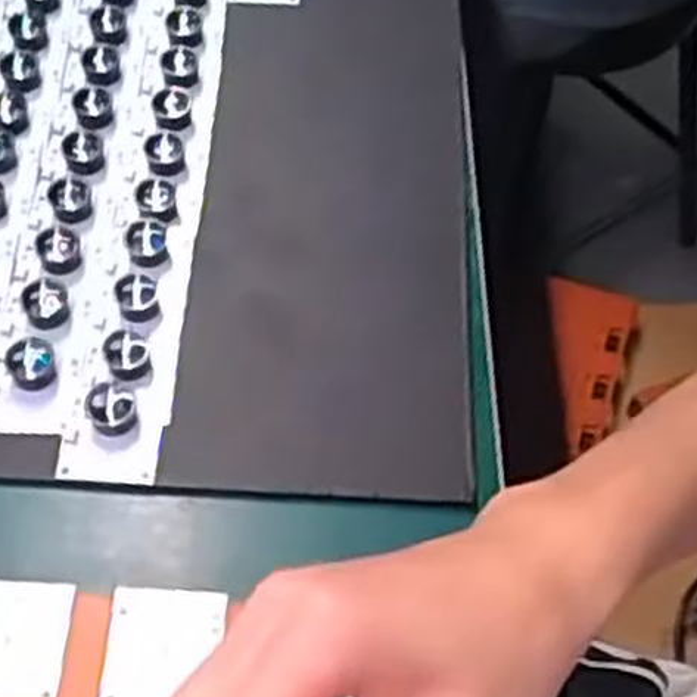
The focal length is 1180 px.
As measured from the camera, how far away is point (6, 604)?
463 millimetres

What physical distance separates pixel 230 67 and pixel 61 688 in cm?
36.9

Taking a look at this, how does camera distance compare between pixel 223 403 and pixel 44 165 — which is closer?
pixel 223 403

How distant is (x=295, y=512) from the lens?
0.53m

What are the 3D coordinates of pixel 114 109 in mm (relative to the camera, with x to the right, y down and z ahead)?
(-130, -133, 644)

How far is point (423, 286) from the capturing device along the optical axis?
0.59 metres

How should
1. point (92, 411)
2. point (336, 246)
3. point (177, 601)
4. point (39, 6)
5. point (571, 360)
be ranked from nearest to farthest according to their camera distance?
point (177, 601) < point (92, 411) < point (336, 246) < point (39, 6) < point (571, 360)

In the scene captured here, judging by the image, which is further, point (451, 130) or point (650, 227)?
point (650, 227)

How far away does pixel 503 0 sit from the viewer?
3.297ft

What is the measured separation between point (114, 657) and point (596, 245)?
1.05m

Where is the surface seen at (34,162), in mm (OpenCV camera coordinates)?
(-168, -99, 619)

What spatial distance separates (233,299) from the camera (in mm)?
576

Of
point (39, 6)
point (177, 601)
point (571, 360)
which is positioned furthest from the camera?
point (571, 360)

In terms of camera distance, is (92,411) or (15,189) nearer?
(92,411)

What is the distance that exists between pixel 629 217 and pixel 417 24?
75.7cm

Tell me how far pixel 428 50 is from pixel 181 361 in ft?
0.84

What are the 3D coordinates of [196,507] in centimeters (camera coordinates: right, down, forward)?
(-6.8, 7.1, 52.7)

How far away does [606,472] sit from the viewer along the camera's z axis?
394mm

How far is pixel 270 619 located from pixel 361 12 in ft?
1.56

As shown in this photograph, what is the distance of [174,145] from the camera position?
628mm

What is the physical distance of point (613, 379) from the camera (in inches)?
43.74

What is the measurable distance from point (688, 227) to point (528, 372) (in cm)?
43.9

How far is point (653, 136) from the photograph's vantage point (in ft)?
4.45
